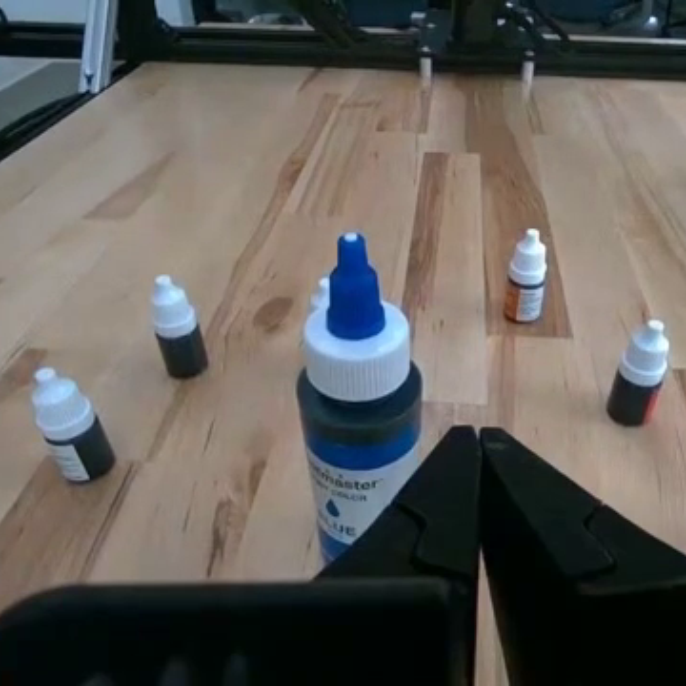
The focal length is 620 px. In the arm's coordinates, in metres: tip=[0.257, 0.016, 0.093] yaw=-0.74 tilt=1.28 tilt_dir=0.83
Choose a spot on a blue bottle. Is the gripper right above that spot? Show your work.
Blue bottle: at (357, 420)
Going straight down, the gripper lands: below the image
Gap right in the image ≈ -0.027 m
Gap up in the image ≈ 0.039 m
Image right, in the arm's axes = (cos(yaw), sin(yaw)) = (cos(-0.74), sin(-0.74)) = (0.738, -0.674)
Image up, in the arm's axes = (-sin(yaw), cos(yaw)) = (0.674, 0.738)
Move = gap right × image right + gap up × image up = -0.027 × (0.738, -0.674) + 0.039 × (0.674, 0.738) = (0.006, 0.047) m
Target = tip + move = (0.257, 0.016) + (0.006, 0.047) = (0.263, 0.063) m
Distance to move = √(0.006² + 0.047²) = 0.047 m
Lined up (within 0.02 m)? 0.047 ≥ 0.02, so no
